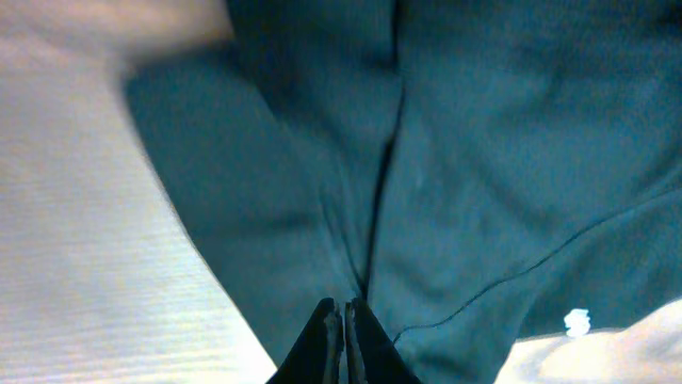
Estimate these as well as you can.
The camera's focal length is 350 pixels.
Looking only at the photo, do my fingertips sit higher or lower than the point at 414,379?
higher

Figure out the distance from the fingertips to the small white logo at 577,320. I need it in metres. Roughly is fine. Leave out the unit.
0.20

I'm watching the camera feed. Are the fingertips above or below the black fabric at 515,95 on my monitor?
below

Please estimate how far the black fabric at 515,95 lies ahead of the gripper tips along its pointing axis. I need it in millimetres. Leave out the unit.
92

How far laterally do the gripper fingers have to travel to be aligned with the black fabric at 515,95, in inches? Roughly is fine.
3 to the right

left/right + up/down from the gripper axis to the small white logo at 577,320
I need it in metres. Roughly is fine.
0.15 to the right and 0.10 down

